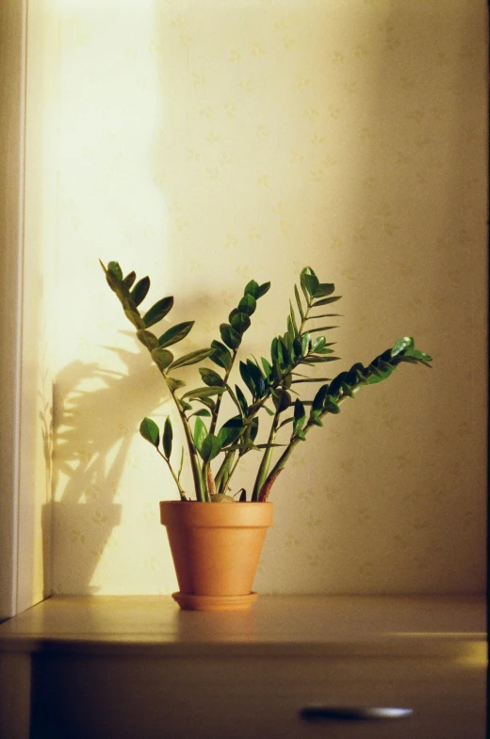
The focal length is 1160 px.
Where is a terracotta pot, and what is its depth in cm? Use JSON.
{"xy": [216, 551], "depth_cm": 160.4}
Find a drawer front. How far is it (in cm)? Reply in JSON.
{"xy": [253, 699], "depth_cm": 141.4}
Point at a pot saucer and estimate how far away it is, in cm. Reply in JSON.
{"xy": [215, 602], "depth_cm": 161.2}
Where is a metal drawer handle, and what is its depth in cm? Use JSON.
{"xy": [353, 714], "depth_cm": 140.8}
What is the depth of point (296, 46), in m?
1.885
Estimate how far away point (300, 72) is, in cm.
188.5
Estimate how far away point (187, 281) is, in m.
1.849
